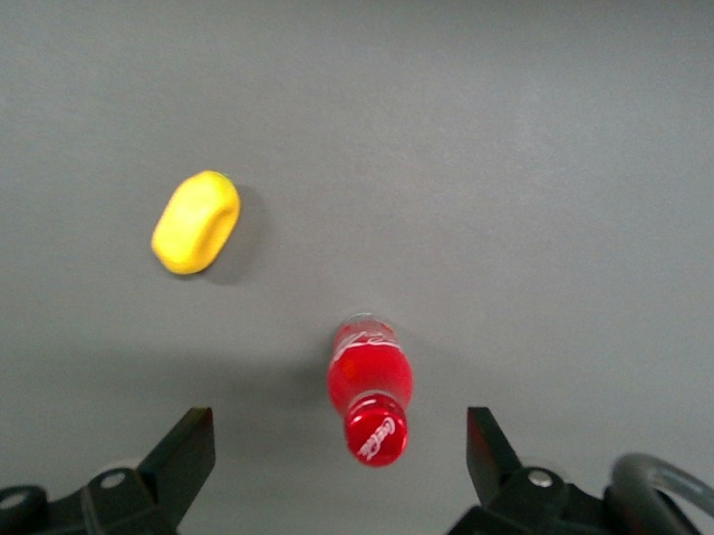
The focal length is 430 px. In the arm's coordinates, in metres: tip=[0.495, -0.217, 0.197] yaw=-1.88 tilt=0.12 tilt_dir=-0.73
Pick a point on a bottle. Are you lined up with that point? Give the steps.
Bottle: at (380, 381)
Going straight down, the gripper lands at: (337, 368)
Offset right in the image ≈ 0.021 m
Offset up in the image ≈ -0.002 m
Image right, in the arm's axes = (cos(yaw), sin(yaw)) = (cos(-1.88), sin(-1.88)) = (-0.304, -0.953)
Image up, in the arm's axes = (-sin(yaw), cos(yaw)) = (0.953, -0.304)
Move = offset right × image right + offset up × image up = 0.021 × (-0.304, -0.953) + (-0.002) × (0.953, -0.304) = (-0.008, -0.019) m
Target = tip + move = (0.495, -0.217) + (-0.008, -0.019) = (0.487, -0.236) m
Length of the move = √((-0.008)² + (-0.019)²) = 0.021 m
Lined up (within 0.02 m)? 0.021 ≥ 0.02, so no
